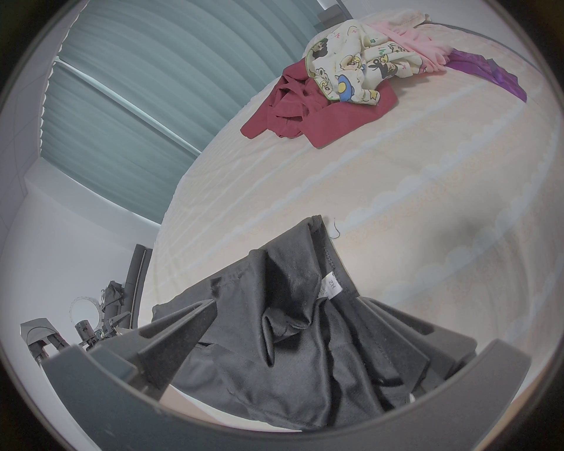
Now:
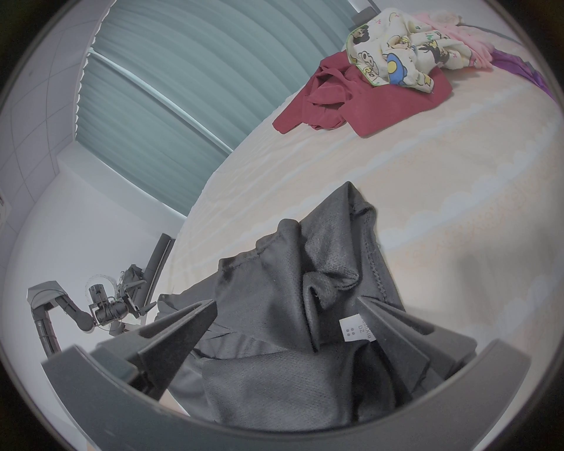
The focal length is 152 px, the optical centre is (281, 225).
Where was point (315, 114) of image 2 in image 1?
[279, 125]
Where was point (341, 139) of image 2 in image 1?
[301, 148]
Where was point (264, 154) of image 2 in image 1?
[234, 159]
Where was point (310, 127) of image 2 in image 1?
[274, 134]
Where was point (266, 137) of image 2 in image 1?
[234, 141]
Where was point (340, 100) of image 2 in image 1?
[298, 114]
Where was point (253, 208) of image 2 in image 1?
[230, 212]
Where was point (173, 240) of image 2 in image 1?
[149, 249]
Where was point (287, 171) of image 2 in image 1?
[257, 177]
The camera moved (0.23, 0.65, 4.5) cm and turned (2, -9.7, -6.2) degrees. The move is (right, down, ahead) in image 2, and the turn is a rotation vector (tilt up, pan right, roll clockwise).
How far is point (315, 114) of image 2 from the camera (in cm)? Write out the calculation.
Match in image 1: (279, 125)
Lens distortion: too large to triangulate
Depth ≈ 22.4 cm
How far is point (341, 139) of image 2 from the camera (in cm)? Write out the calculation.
Match in image 1: (301, 148)
Lens distortion: too large to triangulate
Depth ≈ 18.6 cm
